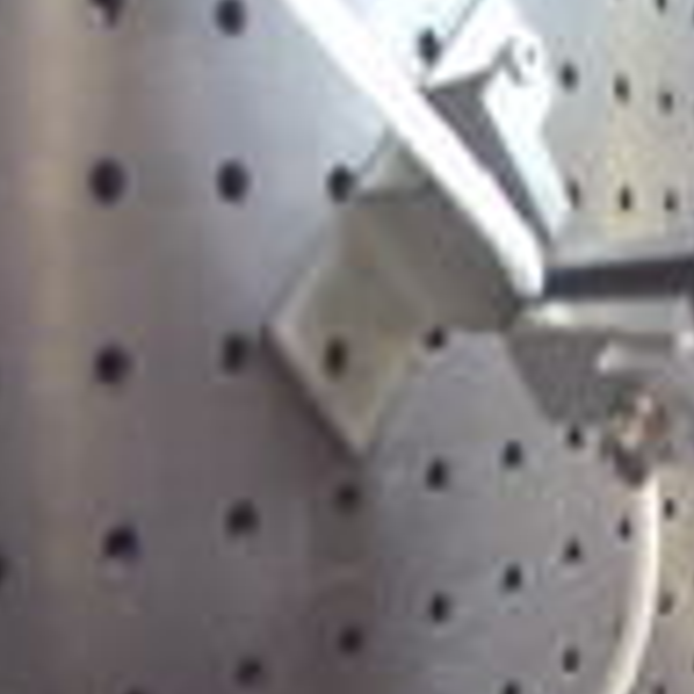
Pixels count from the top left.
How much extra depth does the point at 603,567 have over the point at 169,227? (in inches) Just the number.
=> 3.0
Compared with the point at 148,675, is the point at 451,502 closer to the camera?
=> Nope
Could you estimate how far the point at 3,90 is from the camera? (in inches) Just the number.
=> 4.6
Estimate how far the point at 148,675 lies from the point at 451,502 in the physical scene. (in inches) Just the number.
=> 3.0
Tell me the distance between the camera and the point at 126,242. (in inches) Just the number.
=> 5.2
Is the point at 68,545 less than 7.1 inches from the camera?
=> Yep
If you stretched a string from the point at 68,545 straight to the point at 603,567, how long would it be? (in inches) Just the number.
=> 6.0
